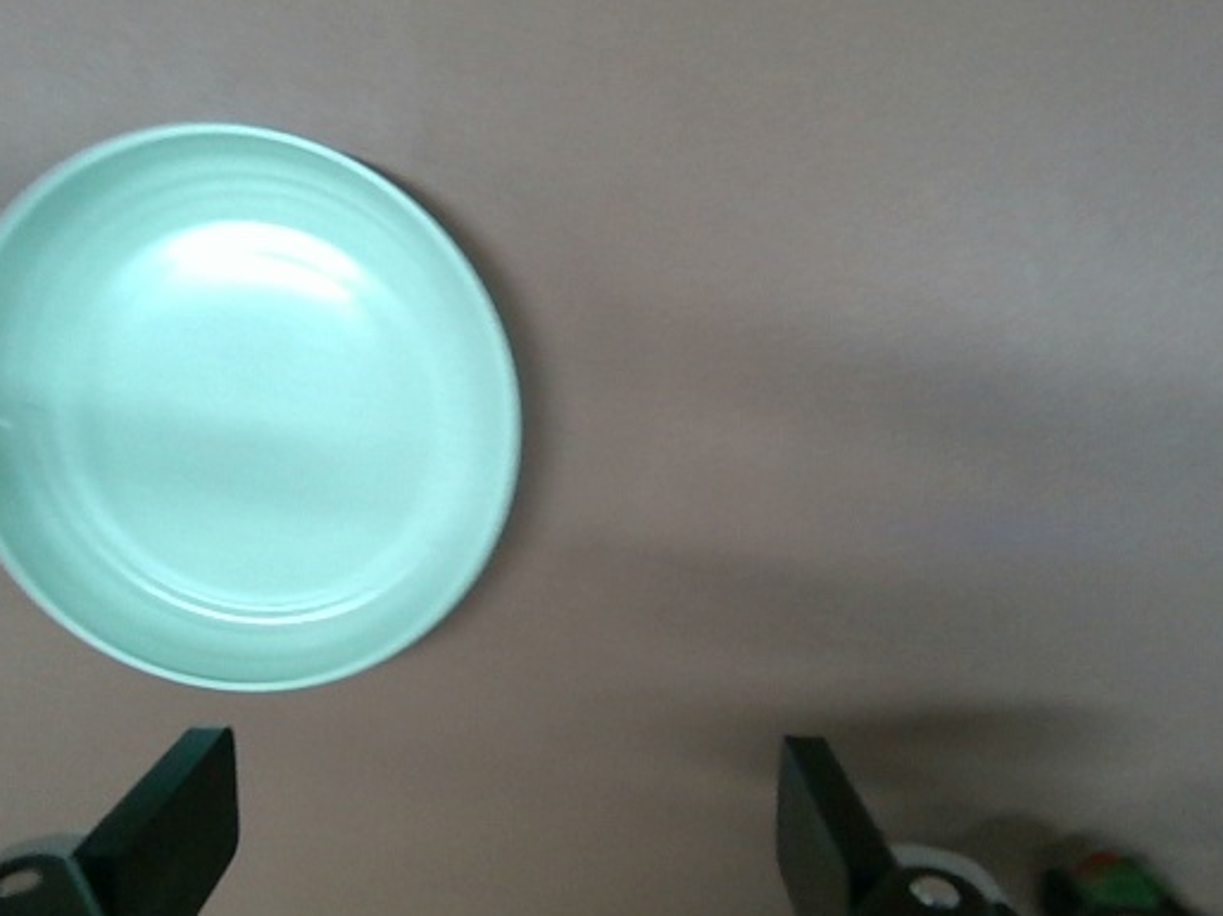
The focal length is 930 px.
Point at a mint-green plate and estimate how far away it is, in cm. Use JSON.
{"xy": [229, 379], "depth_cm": 33.4}
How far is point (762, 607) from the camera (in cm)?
35.4
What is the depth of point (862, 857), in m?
0.12
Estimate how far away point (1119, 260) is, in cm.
32.6
